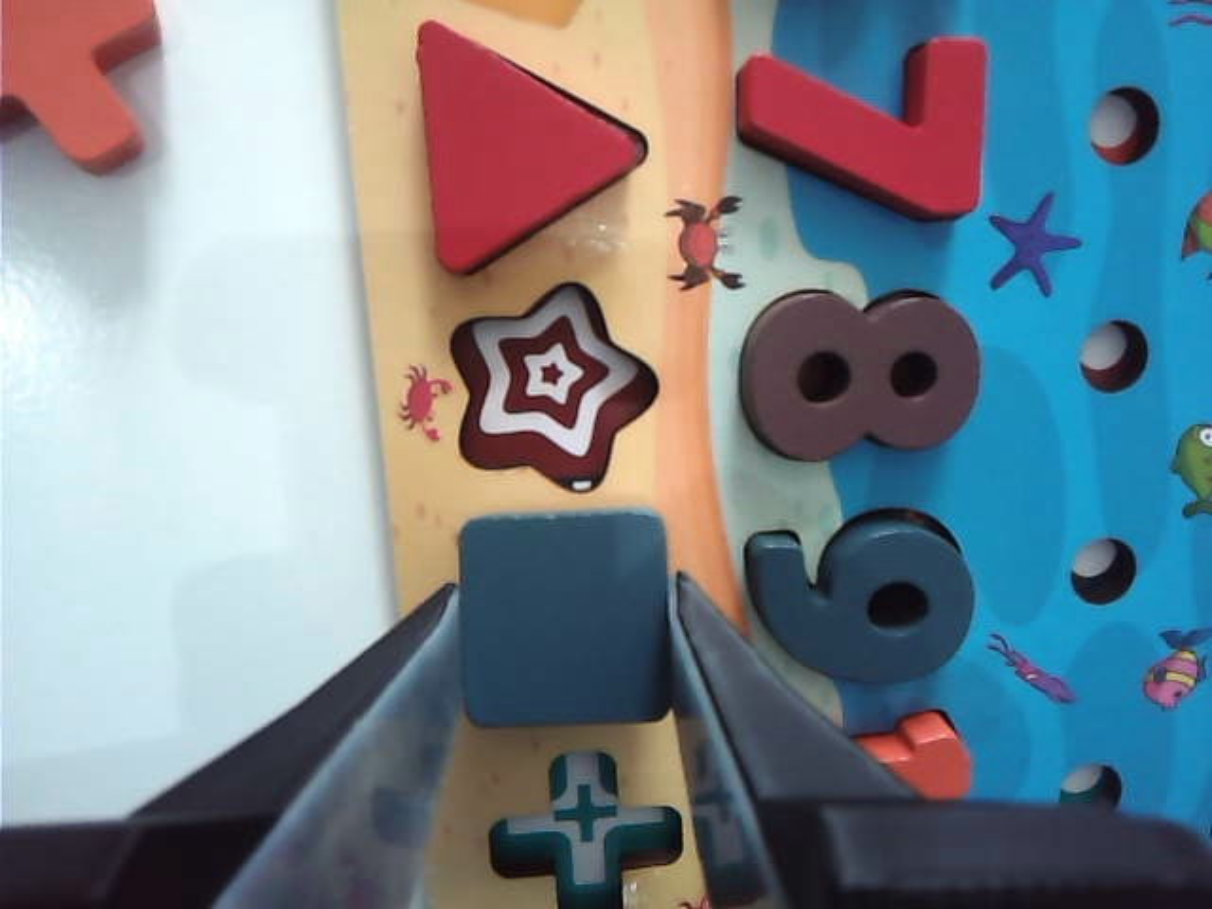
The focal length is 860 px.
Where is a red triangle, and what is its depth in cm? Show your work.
Location: (519, 150)
Edges: (439, 259), (539, 79)
Span in pixels = sqrt((539 - 439)^2 + (259 - 79)^2) = 206 px
Actual span: about 3.0 cm
Depth = focal length * actual span / span in pixels = 860 * 3.0 / 206 = 12.5 cm
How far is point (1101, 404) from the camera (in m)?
0.15
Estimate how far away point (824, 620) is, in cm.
14.5
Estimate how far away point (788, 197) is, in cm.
13.6
